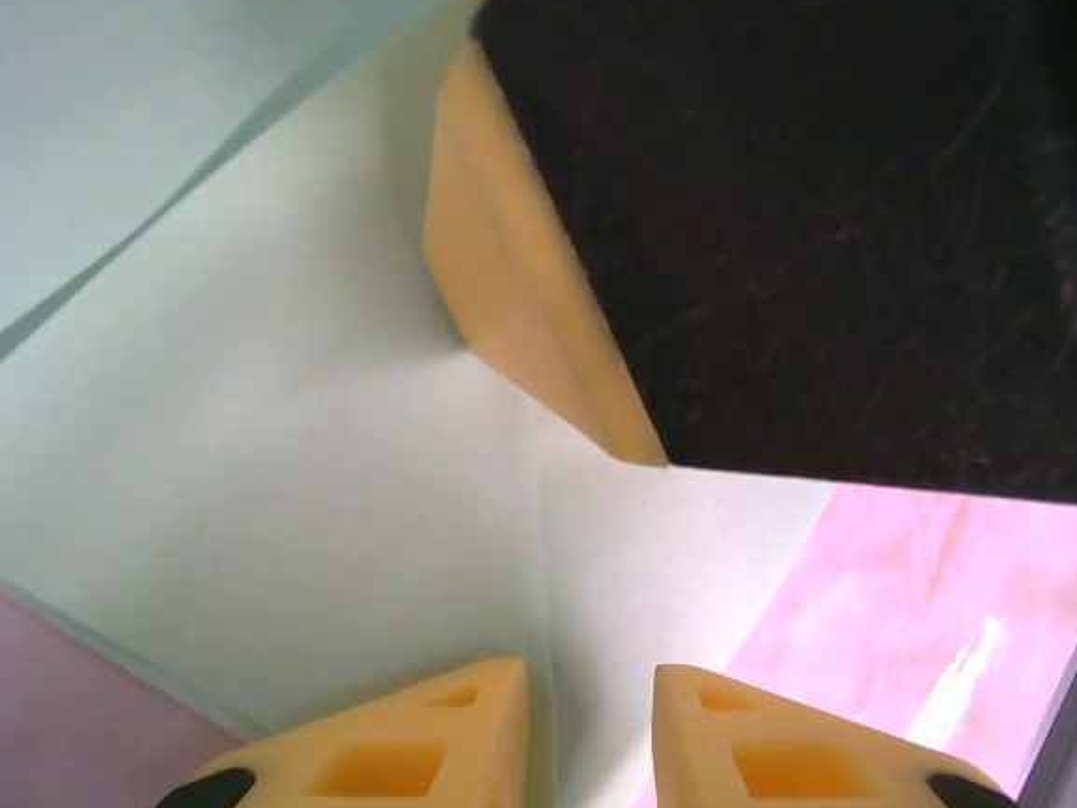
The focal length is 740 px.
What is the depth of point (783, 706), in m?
0.08
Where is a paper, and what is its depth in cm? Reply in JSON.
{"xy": [275, 489], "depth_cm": 8.0}
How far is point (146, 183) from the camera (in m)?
0.07
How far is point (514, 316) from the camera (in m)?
0.07
